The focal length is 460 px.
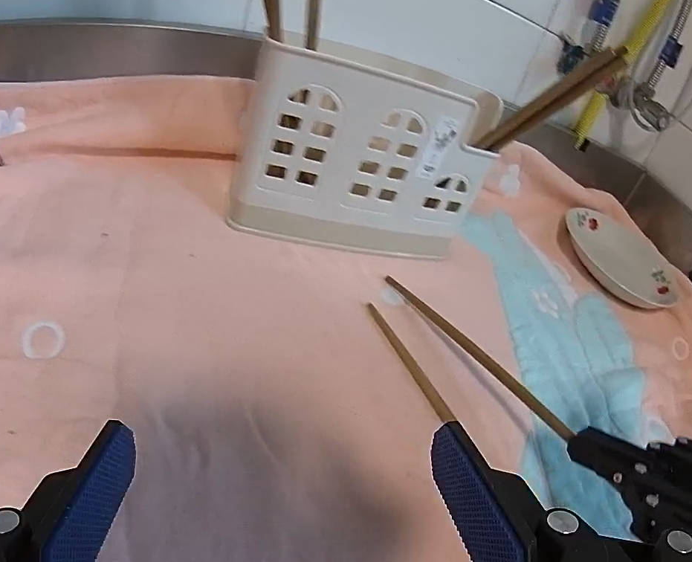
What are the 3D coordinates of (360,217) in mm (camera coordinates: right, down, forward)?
(11, -48, 342)

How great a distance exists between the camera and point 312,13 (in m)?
0.233

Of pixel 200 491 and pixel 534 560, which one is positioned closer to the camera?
pixel 534 560

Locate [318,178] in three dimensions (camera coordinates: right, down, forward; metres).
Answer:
(-0.018, -0.071, 0.314)

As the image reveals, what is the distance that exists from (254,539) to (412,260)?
0.851 ft

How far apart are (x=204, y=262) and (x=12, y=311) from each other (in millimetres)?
129

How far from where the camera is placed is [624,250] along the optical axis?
1.818 feet

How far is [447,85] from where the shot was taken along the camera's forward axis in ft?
1.129

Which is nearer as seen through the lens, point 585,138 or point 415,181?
point 415,181

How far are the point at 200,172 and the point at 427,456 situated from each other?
290mm

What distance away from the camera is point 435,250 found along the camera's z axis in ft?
1.275

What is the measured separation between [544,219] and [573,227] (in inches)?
1.56

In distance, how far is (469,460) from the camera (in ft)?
0.320

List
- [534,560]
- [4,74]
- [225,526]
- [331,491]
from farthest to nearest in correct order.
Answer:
[4,74], [331,491], [225,526], [534,560]

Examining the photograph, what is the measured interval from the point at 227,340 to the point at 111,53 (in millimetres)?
283

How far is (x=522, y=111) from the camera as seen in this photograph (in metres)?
0.295

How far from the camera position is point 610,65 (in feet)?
0.782

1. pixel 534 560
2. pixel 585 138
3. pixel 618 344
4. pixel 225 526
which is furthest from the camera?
pixel 585 138

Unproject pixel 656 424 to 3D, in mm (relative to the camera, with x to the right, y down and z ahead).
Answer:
(287, 122, 330)

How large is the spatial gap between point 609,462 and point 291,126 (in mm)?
278

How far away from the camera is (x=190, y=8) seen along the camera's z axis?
1.137ft

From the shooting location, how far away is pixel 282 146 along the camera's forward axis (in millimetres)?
299

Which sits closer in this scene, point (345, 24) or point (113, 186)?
point (113, 186)
